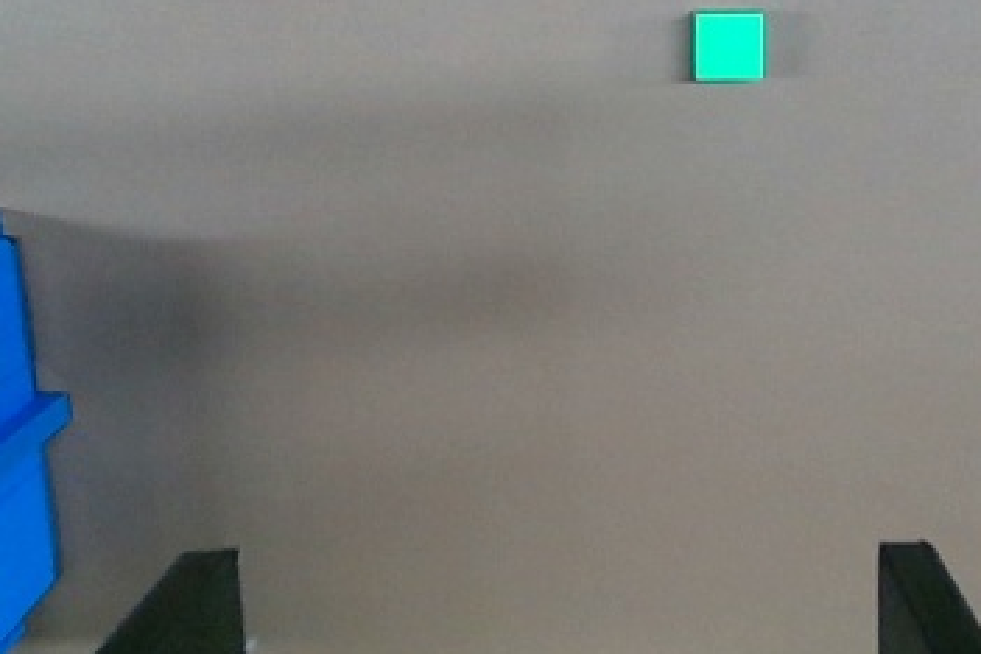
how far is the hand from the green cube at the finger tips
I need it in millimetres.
423 mm
